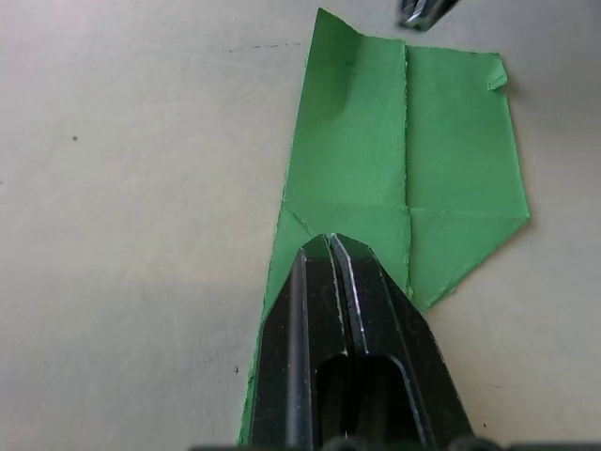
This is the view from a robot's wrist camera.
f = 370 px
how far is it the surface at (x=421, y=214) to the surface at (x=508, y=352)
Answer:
42 millimetres.
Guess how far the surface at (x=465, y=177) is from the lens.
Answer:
114 millimetres.
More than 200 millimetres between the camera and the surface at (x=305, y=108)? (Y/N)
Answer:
N.
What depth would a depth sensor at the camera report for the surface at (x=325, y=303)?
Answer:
66 millimetres.
